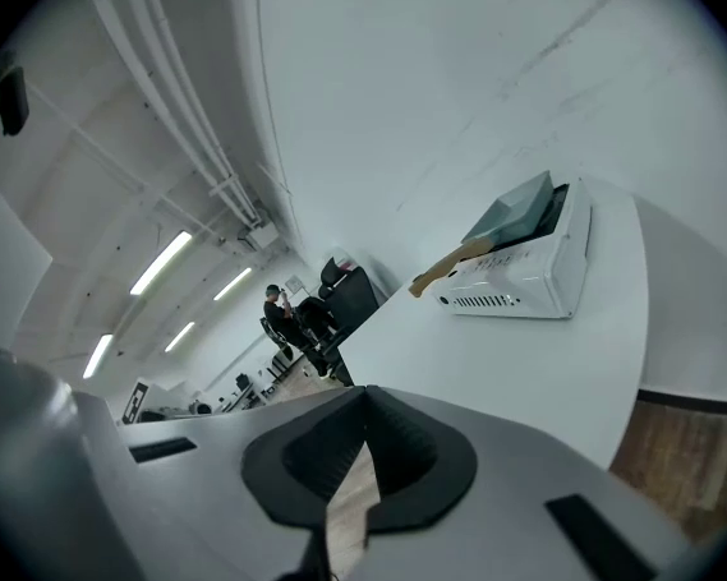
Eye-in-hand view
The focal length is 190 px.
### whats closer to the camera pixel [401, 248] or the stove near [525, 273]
the stove near [525, 273]

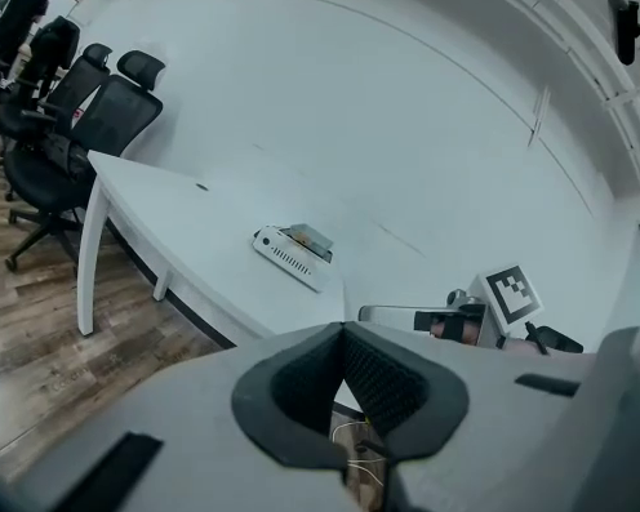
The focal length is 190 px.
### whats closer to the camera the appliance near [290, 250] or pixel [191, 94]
the appliance near [290, 250]

